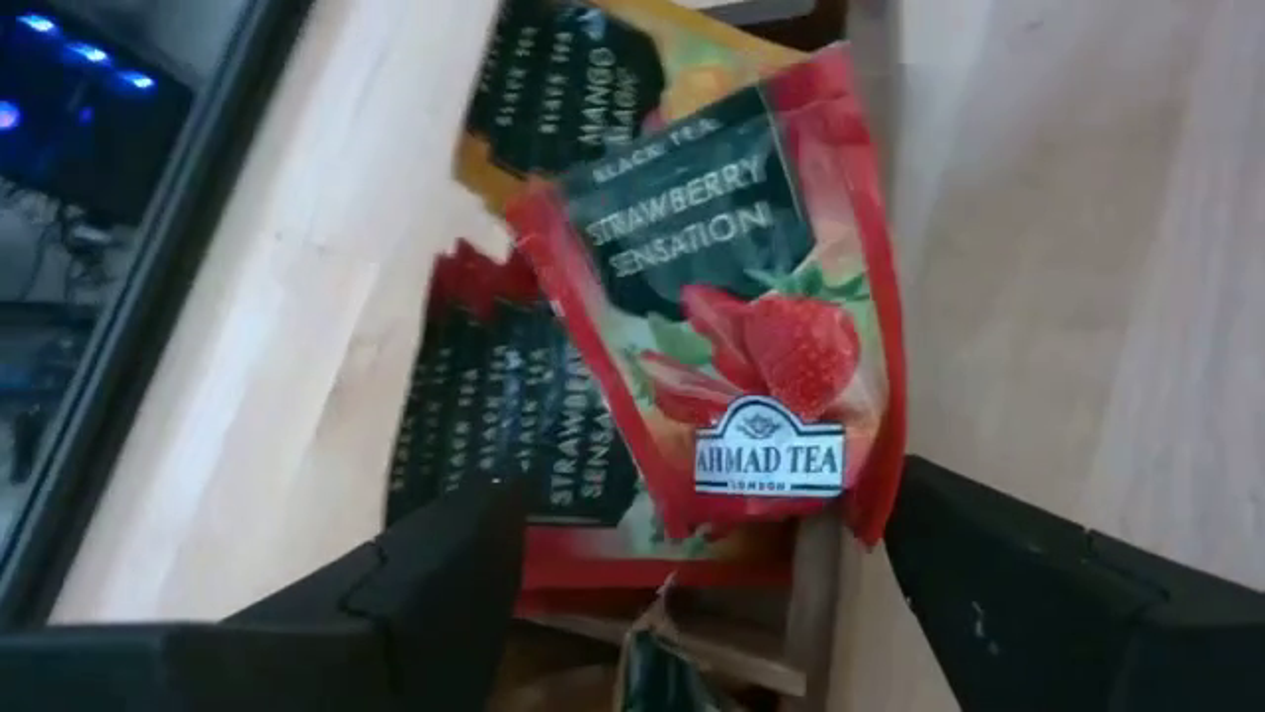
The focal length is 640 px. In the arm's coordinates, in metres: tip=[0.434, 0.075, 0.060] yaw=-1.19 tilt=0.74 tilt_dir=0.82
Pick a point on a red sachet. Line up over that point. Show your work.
Red sachet: pixel (732, 315)
Spot straight below the gripper: (696, 473)
Gap right in the picture ≈ 0.011 m
Gap up in the picture ≈ 0.022 m
Picture right, in the arm's axes = (cos(yaw), sin(yaw)) = (cos(-1.19), sin(-1.19)) = (0.372, -0.928)
Picture up, in the arm's axes = (-sin(yaw), cos(yaw)) = (0.928, 0.372)
Move = gap right × picture right + gap up × picture up = 0.011 × (0.372, -0.928) + 0.022 × (0.928, 0.372) = (0.025, -0.002) m
Goal = tip + move = (0.434, 0.075) + (0.025, -0.002) = (0.459, 0.073) m
Length of the move = √(0.025² + (-0.002)²) = 0.025 m
Lined up before moving (within 0.02 m)? 0.025 ≥ 0.02, so no
